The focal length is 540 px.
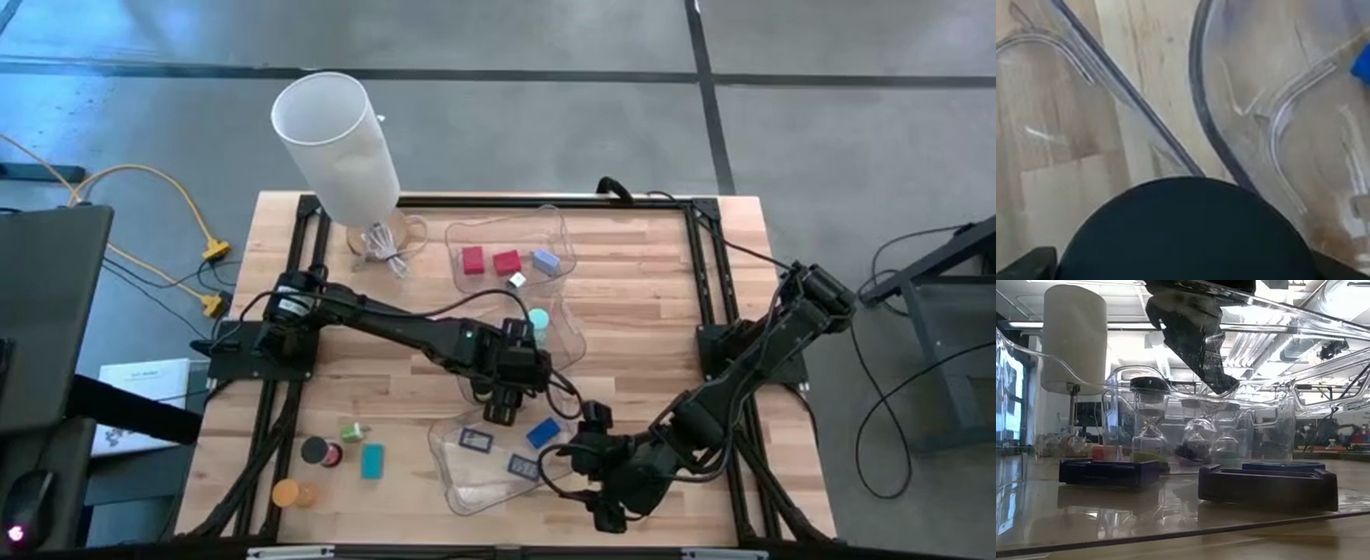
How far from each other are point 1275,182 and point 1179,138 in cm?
4.0

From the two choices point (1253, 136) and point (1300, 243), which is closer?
point (1300, 243)

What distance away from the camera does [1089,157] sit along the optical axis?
8.48 inches

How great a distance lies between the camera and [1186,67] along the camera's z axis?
0.706 ft

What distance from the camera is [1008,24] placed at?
0.228 metres

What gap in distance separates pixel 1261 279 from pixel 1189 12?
150 mm

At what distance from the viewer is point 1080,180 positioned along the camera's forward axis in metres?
0.214

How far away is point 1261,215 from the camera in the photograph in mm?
90

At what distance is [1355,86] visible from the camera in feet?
0.675

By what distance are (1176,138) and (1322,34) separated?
2.59 inches

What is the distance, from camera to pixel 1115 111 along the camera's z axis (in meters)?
0.217

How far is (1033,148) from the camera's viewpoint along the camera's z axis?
219 millimetres

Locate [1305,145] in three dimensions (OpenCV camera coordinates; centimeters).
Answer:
(4.4, 0.2, 20.5)

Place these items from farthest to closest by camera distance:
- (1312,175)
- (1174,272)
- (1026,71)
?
(1026,71) → (1312,175) → (1174,272)

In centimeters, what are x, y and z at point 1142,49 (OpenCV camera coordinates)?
(-1.7, -3.5, 21.9)

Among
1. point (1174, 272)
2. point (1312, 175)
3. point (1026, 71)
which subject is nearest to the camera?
point (1174, 272)

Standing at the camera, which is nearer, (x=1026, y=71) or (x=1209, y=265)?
(x=1209, y=265)

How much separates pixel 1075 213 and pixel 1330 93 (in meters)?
0.107

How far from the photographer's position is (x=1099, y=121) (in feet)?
0.712

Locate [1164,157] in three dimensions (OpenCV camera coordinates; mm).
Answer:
(-8, 7, 211)

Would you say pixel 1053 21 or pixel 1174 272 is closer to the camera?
pixel 1174 272

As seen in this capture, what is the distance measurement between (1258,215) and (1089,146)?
0.136 metres

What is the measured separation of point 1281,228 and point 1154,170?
12.5 cm
